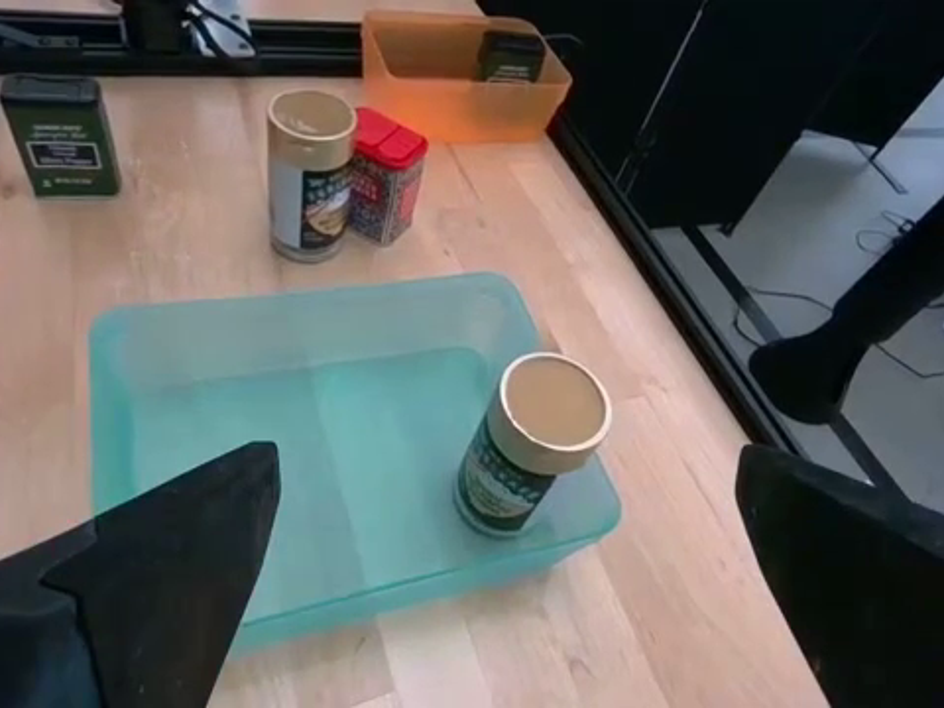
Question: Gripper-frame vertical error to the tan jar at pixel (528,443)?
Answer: down by 88 mm

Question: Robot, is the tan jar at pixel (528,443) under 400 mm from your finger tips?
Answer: yes

